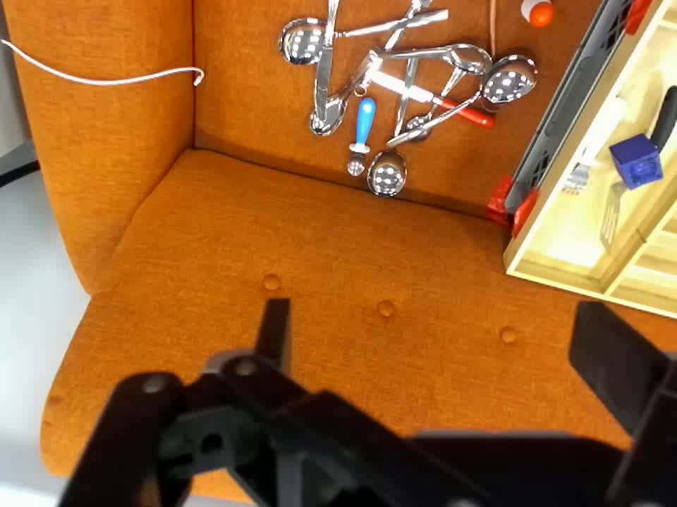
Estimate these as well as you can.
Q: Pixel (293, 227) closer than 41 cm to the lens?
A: No.
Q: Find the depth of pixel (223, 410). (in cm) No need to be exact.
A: 11 cm.
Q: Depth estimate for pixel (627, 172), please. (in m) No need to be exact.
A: 0.50 m.
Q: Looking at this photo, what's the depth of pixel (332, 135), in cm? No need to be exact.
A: 61 cm.
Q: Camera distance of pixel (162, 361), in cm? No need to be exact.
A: 48 cm.
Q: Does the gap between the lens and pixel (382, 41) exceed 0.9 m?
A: No.
